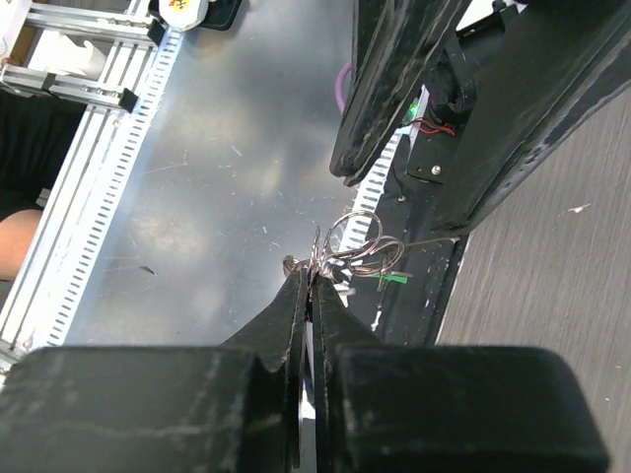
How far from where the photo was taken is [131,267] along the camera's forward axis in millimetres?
538

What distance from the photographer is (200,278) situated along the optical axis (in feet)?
1.671

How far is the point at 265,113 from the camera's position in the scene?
53.0cm

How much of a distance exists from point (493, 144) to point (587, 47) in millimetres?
27

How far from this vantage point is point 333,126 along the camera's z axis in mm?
504

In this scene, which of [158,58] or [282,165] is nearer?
[282,165]

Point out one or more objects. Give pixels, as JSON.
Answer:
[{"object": "rings", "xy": [360, 241]}]

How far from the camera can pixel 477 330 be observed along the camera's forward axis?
1.390ft

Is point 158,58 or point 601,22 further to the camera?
point 158,58

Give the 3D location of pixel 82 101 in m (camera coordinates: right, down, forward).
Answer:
(-0.366, -0.211, 0.596)

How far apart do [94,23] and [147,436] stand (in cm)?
76.1

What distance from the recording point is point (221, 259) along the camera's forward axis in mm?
507

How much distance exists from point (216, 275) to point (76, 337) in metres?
0.231

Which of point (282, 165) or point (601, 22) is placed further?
point (282, 165)

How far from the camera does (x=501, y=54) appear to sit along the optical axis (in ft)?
0.378

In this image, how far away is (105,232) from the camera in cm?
55.9

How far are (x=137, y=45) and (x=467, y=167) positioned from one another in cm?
66.1

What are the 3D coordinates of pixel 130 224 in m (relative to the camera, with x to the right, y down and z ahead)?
(-0.267, -0.017, 0.551)
